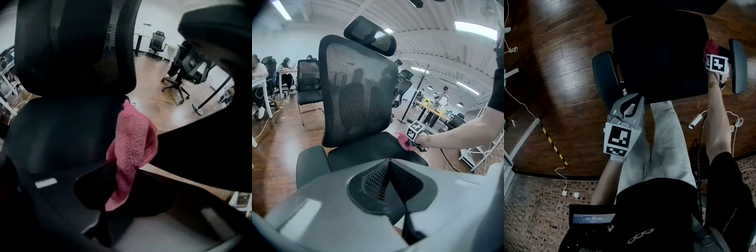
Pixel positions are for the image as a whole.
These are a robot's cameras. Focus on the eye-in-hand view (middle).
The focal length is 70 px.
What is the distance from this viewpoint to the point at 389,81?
418 millimetres

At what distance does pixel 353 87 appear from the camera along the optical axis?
0.308 meters

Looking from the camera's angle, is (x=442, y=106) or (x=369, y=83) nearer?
(x=369, y=83)

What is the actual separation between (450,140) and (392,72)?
0.483 meters

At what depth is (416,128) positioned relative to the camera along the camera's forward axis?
34.5cm

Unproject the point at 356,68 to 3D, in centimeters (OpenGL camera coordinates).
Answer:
(-10.4, 25.8, -28.4)

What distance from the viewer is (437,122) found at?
298.6 centimetres

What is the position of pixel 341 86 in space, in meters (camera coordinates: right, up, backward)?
(-0.153, 0.160, -0.279)

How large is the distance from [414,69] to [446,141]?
4727 millimetres

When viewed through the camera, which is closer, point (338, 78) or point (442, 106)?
point (338, 78)

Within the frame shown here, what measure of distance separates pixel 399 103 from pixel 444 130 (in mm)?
2340

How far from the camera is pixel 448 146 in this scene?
21.1cm

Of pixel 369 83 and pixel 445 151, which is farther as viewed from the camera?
pixel 445 151

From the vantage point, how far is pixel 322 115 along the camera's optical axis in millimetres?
1222

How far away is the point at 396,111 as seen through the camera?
2473mm

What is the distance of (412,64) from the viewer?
3153 mm

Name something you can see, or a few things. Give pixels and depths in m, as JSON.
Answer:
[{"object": "cloth", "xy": [404, 141], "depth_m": 0.483}, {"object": "seat", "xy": [373, 150], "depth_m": 0.421}]

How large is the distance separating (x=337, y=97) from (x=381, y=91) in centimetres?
23.9
